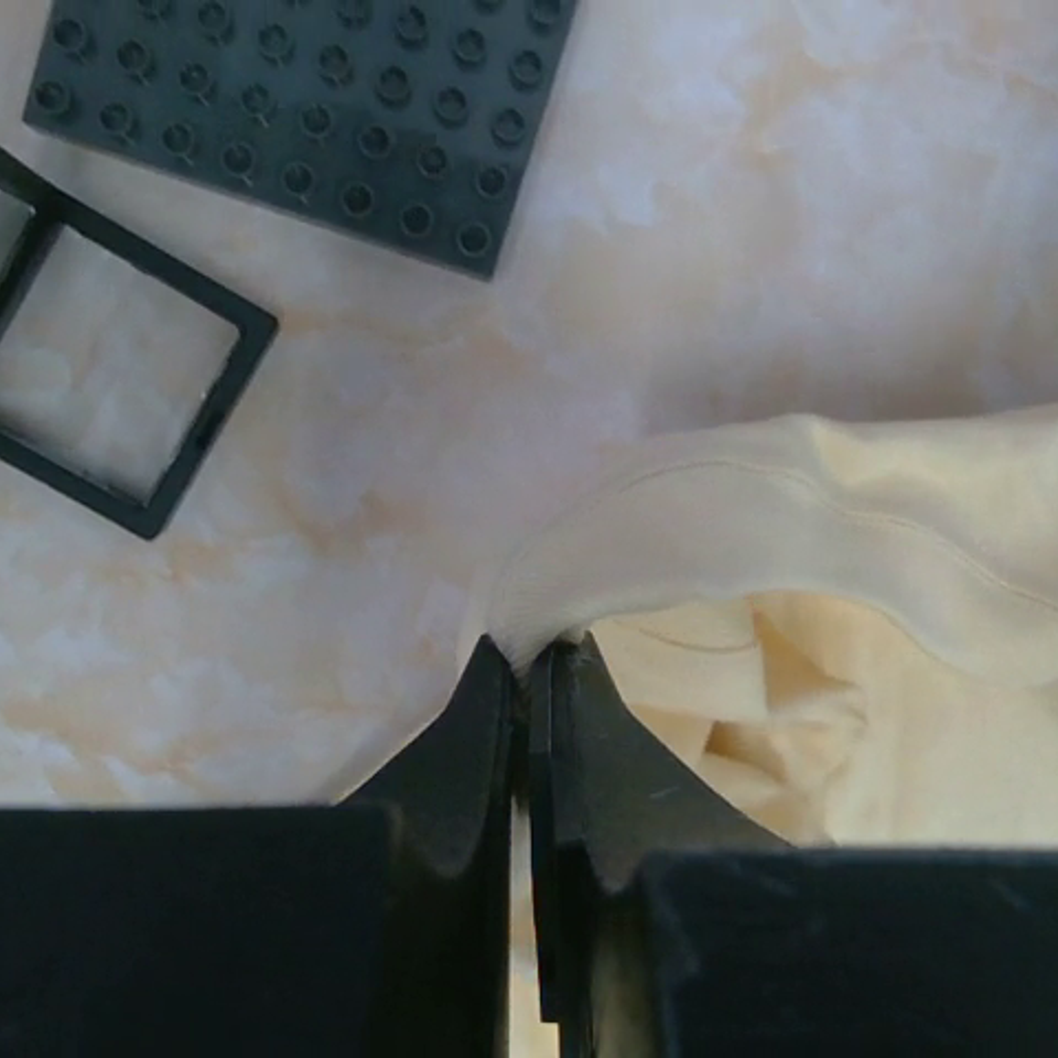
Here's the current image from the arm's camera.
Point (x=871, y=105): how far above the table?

0.0 centimeters

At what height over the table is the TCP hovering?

12.8 centimeters

